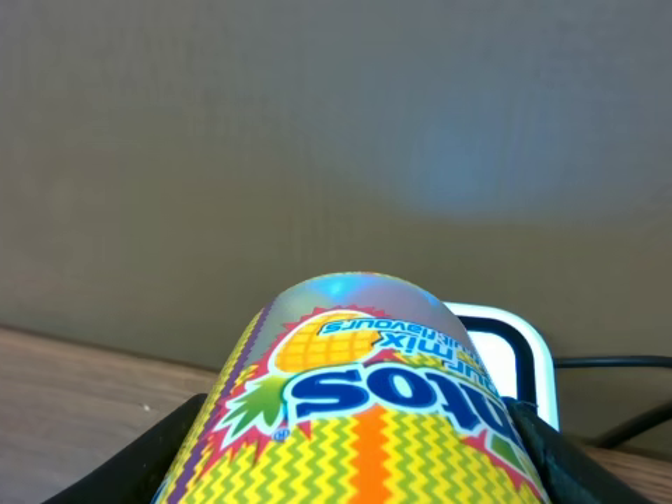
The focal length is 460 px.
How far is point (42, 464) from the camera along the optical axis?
0.810ft

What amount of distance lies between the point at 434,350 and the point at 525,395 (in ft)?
0.344

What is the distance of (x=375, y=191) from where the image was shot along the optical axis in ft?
0.665

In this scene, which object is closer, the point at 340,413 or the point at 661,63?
the point at 340,413

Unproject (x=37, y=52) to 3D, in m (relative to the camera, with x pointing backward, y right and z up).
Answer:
(-0.216, -0.139, 0.093)

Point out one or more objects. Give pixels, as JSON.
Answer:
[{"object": "black cable", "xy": [641, 361]}]

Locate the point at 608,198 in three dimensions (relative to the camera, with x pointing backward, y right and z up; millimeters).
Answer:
(-172, 107, 21)

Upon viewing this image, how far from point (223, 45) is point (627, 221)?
7.02 inches

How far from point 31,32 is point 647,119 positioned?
0.260 metres

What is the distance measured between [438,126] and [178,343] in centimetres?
21.9

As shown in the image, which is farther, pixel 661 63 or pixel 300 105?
pixel 300 105

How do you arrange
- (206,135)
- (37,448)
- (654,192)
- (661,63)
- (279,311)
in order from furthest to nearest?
(37,448) → (206,135) → (654,192) → (661,63) → (279,311)

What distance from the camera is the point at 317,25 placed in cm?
17.1

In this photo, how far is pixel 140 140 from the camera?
22.7 centimetres

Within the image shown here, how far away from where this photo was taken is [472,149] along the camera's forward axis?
17.9 centimetres

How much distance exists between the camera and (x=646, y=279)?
18.5 cm

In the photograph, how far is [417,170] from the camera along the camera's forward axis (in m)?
0.191

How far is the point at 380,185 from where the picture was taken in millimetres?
201
